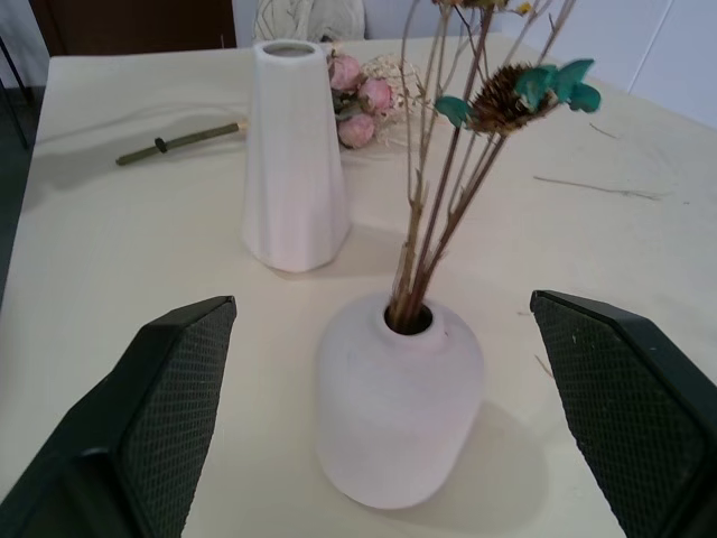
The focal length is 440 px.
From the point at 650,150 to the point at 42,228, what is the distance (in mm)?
627

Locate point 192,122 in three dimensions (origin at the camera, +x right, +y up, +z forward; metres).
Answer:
(-0.180, 0.164, 0.496)

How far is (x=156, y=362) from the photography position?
6.7cm

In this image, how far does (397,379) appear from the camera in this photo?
0.160 metres

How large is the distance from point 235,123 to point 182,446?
1.470 feet

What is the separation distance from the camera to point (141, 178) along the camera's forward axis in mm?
412

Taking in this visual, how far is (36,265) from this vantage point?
0.315m

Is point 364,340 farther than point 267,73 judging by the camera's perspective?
No

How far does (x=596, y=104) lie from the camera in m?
0.135

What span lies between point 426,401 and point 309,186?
0.547ft

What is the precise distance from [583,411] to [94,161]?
475 mm

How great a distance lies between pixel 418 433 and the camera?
0.163m

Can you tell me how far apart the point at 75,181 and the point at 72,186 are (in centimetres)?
1.1

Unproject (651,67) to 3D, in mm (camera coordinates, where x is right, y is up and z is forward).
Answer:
(403, 268, 581)

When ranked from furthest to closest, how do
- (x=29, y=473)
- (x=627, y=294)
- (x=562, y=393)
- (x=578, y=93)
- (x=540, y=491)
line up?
(x=627, y=294) → (x=540, y=491) → (x=578, y=93) → (x=562, y=393) → (x=29, y=473)

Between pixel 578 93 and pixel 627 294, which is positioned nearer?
pixel 578 93

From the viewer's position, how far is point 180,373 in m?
0.071

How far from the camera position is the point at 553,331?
3.68 inches

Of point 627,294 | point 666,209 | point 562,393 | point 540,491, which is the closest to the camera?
point 562,393

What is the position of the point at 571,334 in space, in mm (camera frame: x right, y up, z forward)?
(43, -13, 86)

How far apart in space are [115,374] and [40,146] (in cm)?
49.2

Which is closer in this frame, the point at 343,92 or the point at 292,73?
the point at 292,73

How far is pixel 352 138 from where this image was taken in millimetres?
442
